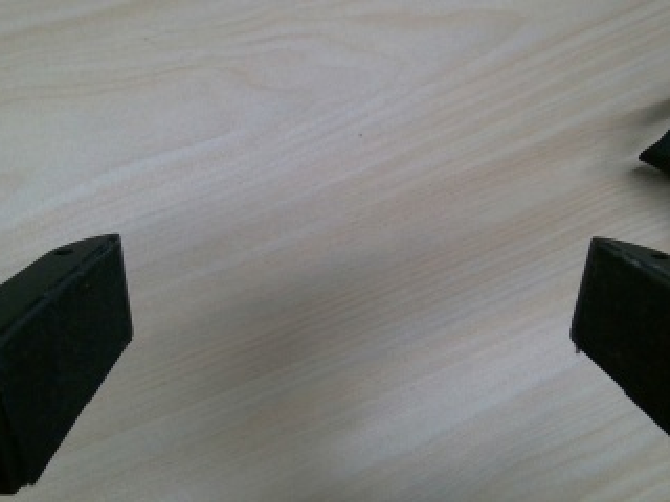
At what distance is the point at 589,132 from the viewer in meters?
0.182

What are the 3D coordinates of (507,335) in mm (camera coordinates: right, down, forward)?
(60, 30, 161)

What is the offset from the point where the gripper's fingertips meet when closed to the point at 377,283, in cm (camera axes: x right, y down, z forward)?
(0.8, 0.9, 4.6)

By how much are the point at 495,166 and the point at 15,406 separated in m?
0.162

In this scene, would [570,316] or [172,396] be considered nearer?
[172,396]

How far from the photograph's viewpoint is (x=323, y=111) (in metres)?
0.166

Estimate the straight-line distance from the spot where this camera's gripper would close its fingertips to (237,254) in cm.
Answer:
5.6

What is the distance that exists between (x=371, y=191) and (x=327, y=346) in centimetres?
5.7

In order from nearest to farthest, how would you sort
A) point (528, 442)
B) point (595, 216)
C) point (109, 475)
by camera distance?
point (109, 475) → point (528, 442) → point (595, 216)

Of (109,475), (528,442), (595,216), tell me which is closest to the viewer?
(109,475)

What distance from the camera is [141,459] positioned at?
0.445ft

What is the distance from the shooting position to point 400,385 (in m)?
0.152

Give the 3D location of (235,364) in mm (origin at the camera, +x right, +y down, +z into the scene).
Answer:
(-32, 37, 145)

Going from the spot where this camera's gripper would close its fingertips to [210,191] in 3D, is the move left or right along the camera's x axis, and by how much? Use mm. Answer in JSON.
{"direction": "left", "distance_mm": 49}

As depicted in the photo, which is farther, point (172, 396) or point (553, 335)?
point (553, 335)

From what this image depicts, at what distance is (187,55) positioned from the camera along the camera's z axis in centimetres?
16.2

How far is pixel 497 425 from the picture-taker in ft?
0.507

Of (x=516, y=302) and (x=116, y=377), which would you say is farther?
(x=516, y=302)

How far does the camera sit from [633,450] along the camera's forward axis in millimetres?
160

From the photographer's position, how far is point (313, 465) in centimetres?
14.3

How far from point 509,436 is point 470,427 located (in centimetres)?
1.4

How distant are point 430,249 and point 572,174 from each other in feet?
0.217

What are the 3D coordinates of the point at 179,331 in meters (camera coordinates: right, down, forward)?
(-0.050, 0.026, 0.144)

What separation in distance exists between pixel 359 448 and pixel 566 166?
130mm

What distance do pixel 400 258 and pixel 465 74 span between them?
0.079m

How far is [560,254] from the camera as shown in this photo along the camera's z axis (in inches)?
6.69

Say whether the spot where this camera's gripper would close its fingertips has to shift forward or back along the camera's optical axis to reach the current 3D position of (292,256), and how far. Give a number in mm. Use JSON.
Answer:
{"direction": "forward", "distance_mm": 43}
